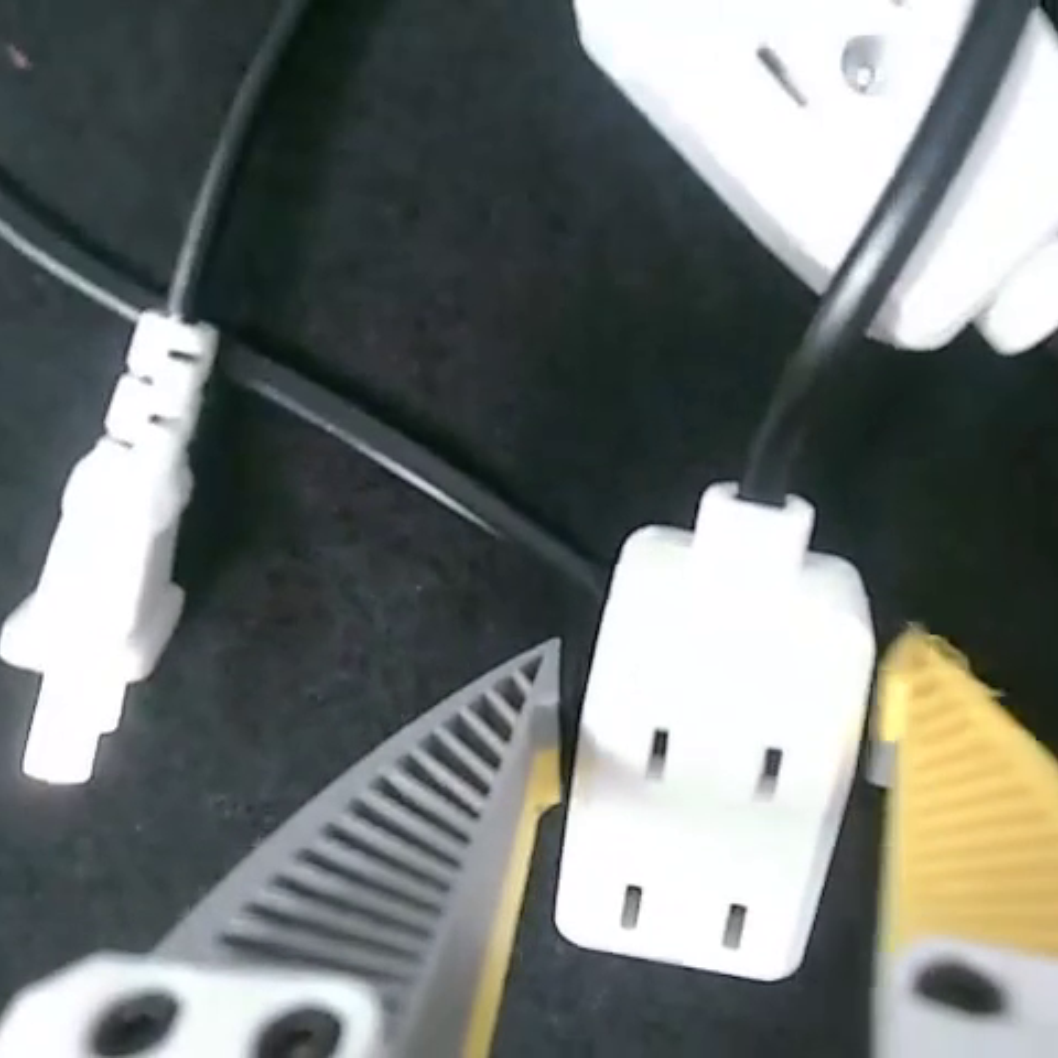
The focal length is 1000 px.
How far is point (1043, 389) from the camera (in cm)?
11.8
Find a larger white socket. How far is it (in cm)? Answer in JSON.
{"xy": [869, 133], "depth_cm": 9.3}
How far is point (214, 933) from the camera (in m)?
0.079
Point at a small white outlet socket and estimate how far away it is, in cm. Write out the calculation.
Location: (704, 818)
Edge pixels: (583, 701), (858, 754)
Size in pixels = √((858 − 583)² + (754 − 701)²) = 280 px
True size ≈ 2.9 cm
Distance from the camera = focal length × true size / size in pixels = 1000 × 2.9 / 280 = 10.4 cm
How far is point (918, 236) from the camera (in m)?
0.093
